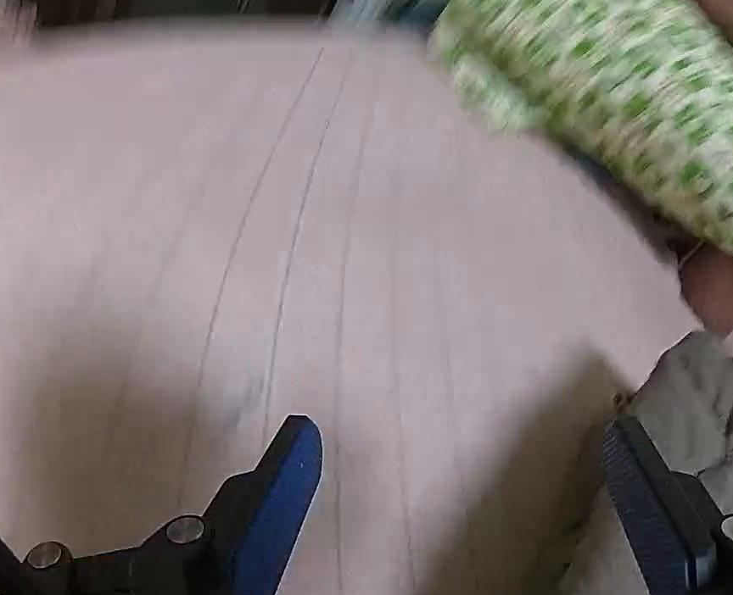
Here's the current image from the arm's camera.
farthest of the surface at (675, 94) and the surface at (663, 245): surface at (663, 245)
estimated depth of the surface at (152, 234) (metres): 0.28
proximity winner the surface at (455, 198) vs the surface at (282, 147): surface at (282, 147)
